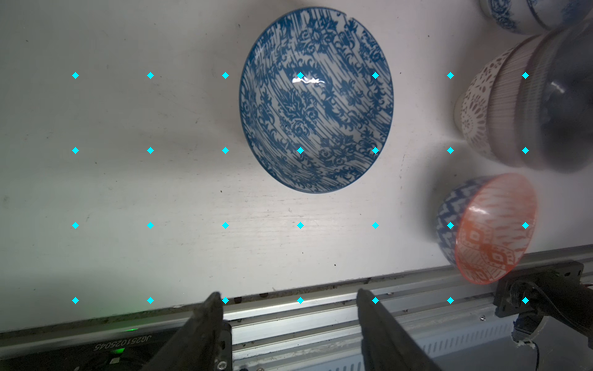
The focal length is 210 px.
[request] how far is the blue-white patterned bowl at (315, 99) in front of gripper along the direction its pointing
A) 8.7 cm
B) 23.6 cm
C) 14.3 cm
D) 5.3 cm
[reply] C
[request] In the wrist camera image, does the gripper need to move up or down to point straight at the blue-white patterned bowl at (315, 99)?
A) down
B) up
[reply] B
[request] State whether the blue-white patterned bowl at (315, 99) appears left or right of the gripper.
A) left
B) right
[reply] B
